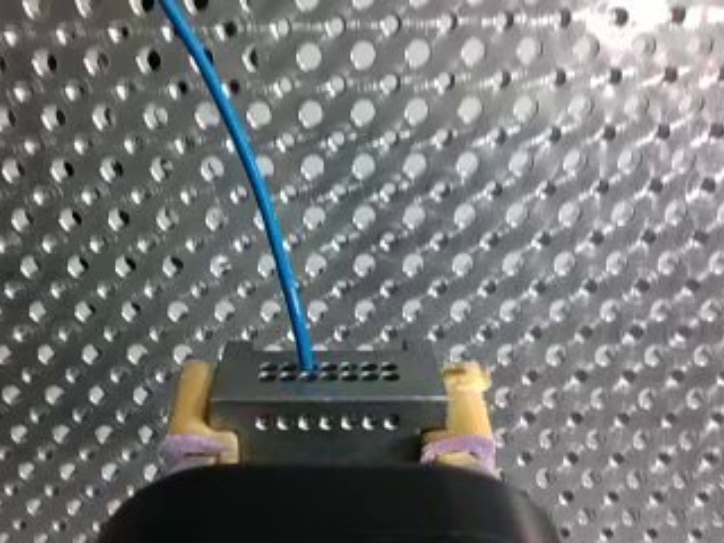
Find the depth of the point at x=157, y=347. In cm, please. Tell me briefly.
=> In this image, the depth of the point at x=157, y=347 is roughly 28.8 cm.
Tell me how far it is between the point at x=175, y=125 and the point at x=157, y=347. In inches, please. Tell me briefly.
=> The distance of the point at x=175, y=125 from the point at x=157, y=347 is about 3.7 in.
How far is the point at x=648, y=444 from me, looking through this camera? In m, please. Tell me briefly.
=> The distance from the camera to the point at x=648, y=444 is 0.303 m.
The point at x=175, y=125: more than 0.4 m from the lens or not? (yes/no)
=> no
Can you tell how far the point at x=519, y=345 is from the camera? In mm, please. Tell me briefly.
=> Along the camera's viewing axis, the point at x=519, y=345 is 288 mm out.
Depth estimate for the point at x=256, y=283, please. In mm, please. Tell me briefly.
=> Measured from the camera, the point at x=256, y=283 is 279 mm away.
